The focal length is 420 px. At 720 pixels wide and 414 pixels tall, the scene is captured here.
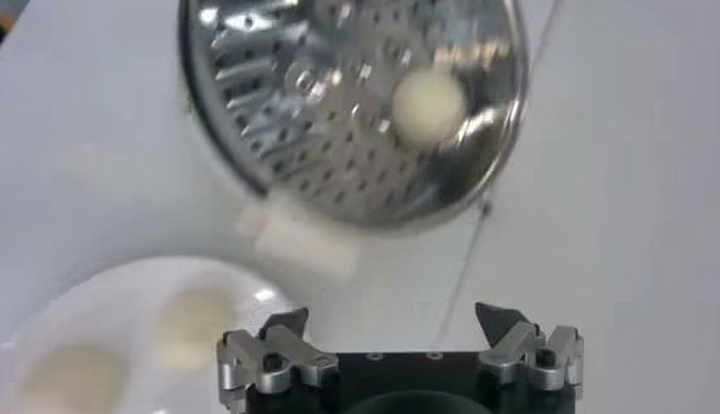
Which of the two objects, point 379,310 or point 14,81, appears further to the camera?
point 379,310

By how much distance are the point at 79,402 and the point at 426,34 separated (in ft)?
1.633

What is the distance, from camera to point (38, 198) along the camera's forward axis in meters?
0.397

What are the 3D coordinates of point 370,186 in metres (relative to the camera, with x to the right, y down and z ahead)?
(0.010, -0.019, 0.394)

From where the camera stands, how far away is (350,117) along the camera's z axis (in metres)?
0.384

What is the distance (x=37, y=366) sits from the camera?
1.263ft

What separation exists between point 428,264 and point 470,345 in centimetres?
14.9

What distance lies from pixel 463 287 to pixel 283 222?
405mm

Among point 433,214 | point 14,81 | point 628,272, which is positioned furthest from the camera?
point 628,272

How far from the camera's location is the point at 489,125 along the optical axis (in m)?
0.398

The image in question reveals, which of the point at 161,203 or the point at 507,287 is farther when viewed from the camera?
the point at 507,287

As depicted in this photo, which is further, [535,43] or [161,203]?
[535,43]

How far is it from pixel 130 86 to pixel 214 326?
267 mm

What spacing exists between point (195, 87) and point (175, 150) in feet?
0.549

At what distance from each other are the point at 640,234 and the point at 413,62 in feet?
1.074

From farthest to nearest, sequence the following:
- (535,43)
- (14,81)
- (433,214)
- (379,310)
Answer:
1. (535,43)
2. (379,310)
3. (14,81)
4. (433,214)

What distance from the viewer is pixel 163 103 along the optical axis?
1.464ft

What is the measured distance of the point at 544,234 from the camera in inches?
22.23

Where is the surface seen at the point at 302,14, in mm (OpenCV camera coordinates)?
(-49, -165, 361)

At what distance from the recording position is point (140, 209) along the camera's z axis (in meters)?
0.434

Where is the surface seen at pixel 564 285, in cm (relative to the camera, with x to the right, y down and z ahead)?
(25.8, 9.8, 50.8)

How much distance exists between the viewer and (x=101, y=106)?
422 millimetres

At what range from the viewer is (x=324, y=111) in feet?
1.219
